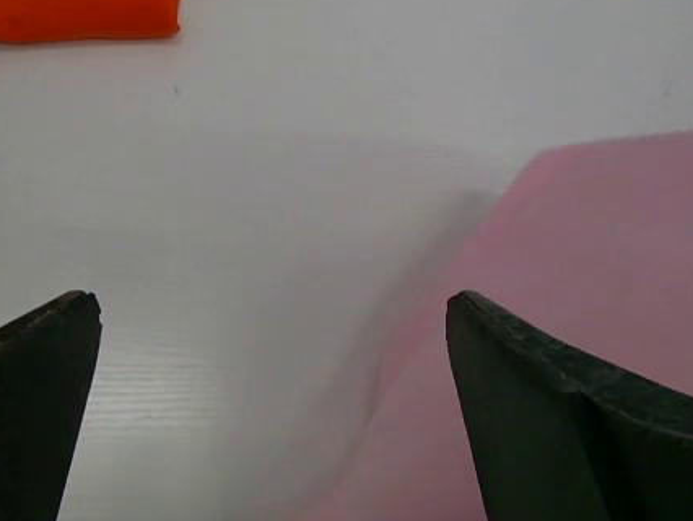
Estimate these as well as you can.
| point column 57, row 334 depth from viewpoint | 12.2cm |
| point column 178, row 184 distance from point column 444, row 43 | 21.9cm |
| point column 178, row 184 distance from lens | 37.6cm |
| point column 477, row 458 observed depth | 13.2cm |
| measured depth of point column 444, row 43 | 45.5cm |
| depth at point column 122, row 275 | 35.3cm |
